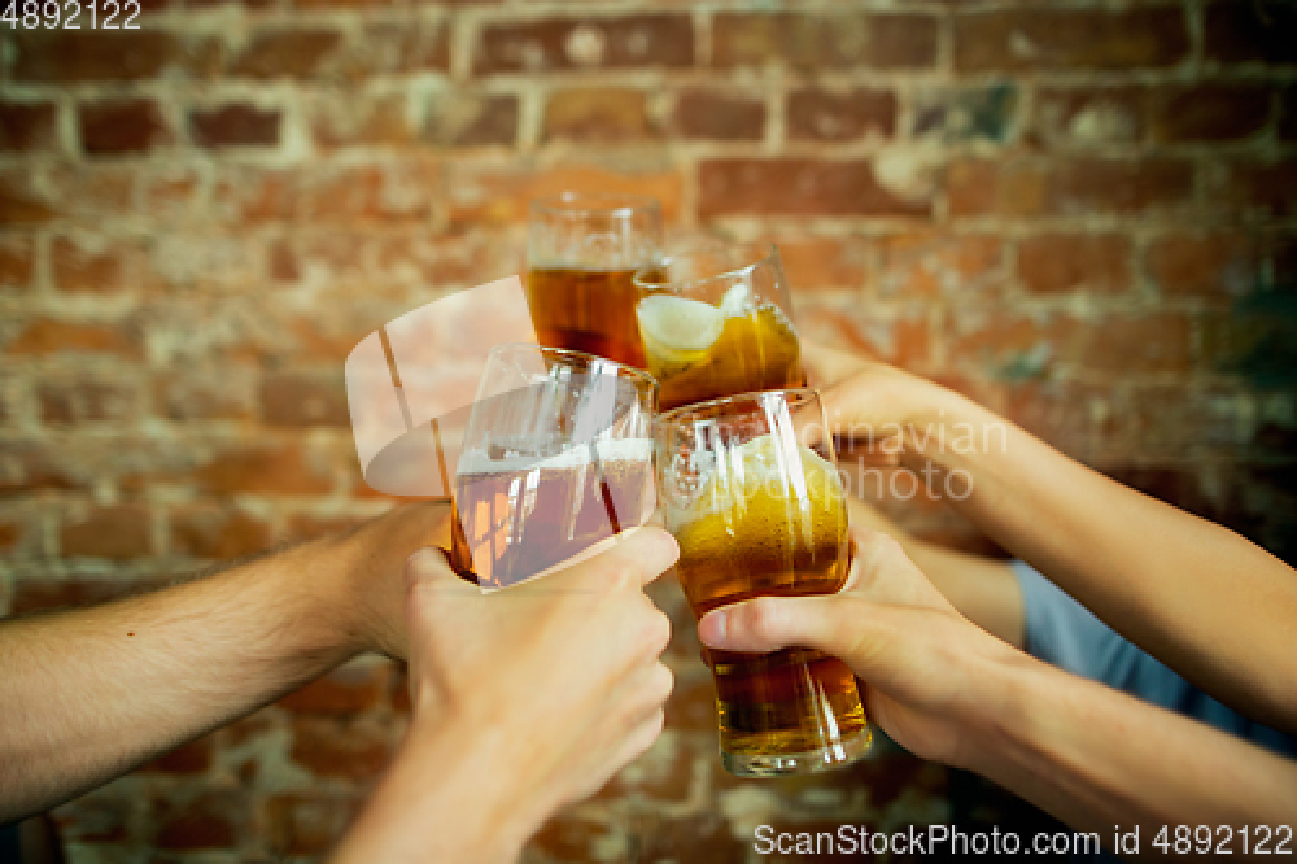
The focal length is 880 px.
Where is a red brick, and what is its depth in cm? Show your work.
Position in the image: (1070, 185)
Endpoints: (948, 188), (1191, 185)
Size in pixels = sqrt((1191 - 948)**2 + (188 - 185)**2) = 243 px
Physical size ~ 18.4 cm
Depth = focal length * physical size / size in pixels = 880 * 18.4 / 243 = 66.6 cm
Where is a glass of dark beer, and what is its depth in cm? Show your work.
Position in the image: (763, 551)
Endpoints: (735, 398), (800, 771)
Size in pixels = sqrt((800 - 735)**2 + (771 - 398)**2) = 379 px
Physical size ~ 17.7 cm
Depth = focal length * physical size / size in pixels = 880 * 17.7 / 379 = 41.1 cm
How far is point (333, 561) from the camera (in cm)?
55.3
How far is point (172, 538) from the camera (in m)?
0.72
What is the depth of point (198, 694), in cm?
52.6
